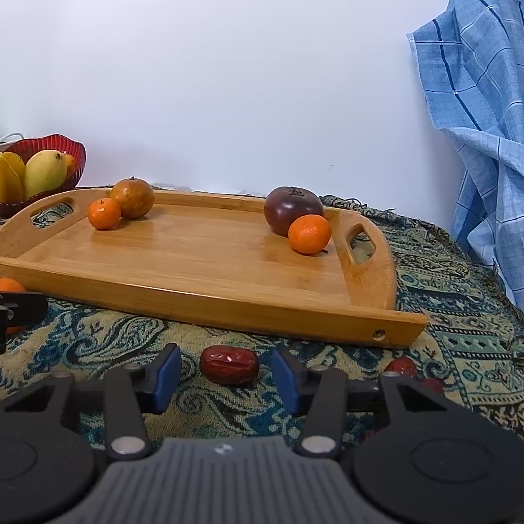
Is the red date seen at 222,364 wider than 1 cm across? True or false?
True
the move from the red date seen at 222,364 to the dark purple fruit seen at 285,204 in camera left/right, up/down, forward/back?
6.3 cm to the right, 11.5 cm up, 16.4 cm forward
